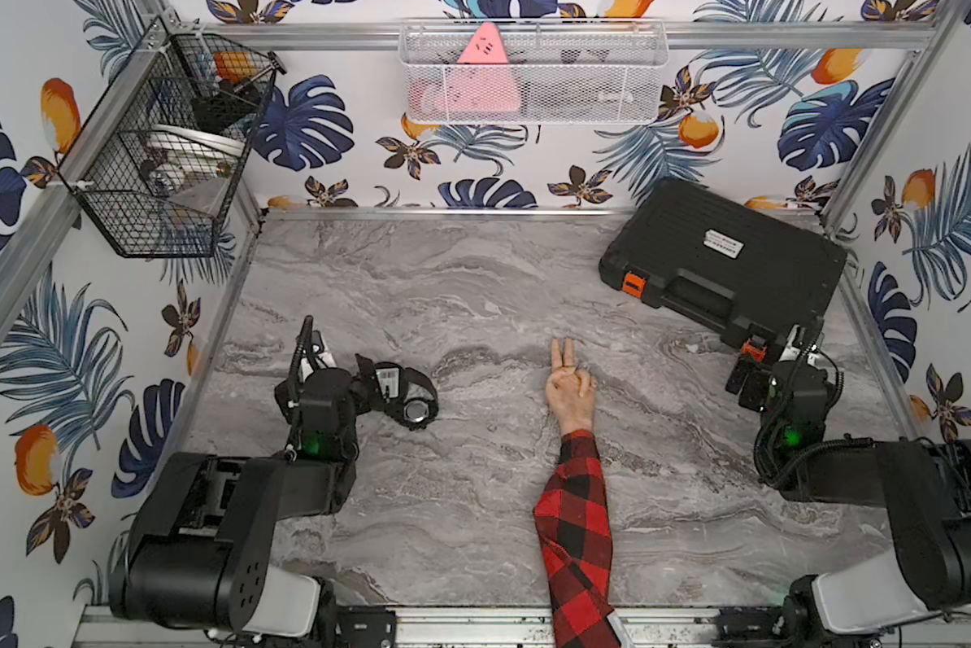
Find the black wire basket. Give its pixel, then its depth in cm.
(152, 169), 85.4 cm
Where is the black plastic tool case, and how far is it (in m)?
(755, 277), 1.059 m
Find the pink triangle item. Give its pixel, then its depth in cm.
(484, 72), 93.8 cm
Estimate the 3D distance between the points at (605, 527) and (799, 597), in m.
0.239
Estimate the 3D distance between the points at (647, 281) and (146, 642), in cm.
88.8
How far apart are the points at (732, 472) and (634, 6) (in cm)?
72.4
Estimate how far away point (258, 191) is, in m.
1.248
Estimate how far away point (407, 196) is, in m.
1.266
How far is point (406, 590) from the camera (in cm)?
80.7
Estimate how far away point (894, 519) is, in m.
0.502
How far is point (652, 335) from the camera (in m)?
1.063
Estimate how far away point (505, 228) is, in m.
1.224
